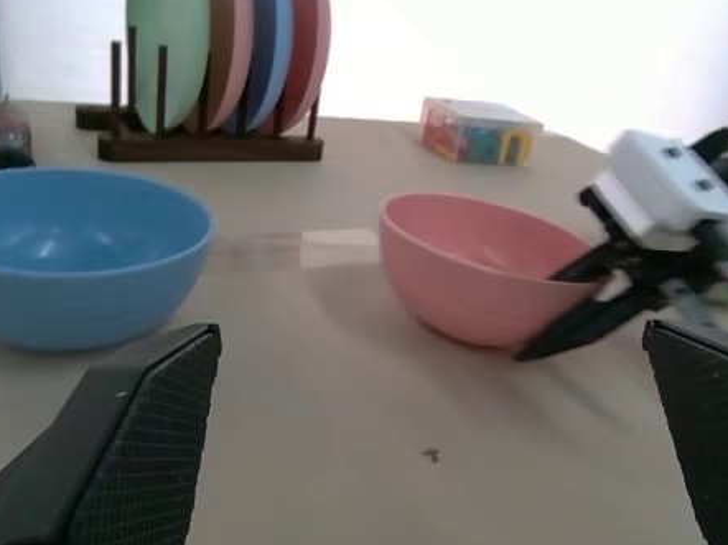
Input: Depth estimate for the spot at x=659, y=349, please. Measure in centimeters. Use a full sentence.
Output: The distance between the lens and the spot at x=659, y=349 is 9.6 cm.
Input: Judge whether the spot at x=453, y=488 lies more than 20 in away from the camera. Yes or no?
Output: no
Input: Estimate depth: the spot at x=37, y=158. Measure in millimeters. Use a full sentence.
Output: Relative to the camera, the spot at x=37, y=158 sits at a depth of 550 mm.
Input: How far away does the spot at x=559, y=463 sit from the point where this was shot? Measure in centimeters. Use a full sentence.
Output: In camera coordinates, the spot at x=559, y=463 has a depth of 27.7 cm.
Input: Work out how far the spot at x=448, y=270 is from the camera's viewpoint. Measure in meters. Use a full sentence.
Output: The camera is separated from the spot at x=448, y=270 by 0.319 m.
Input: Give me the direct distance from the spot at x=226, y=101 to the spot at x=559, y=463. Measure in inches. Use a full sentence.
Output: Taking depth into account, the spot at x=226, y=101 and the spot at x=559, y=463 are 16.5 in apart.
